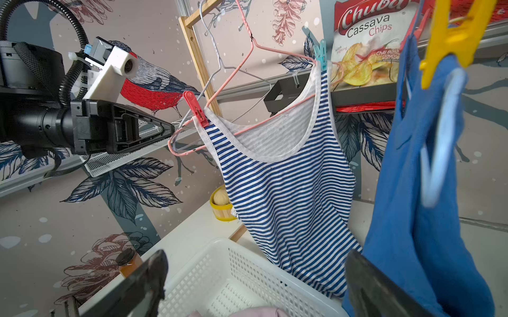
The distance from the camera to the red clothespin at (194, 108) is 299 millimeters.
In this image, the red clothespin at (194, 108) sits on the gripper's left.
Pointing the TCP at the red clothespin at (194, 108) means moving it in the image up.
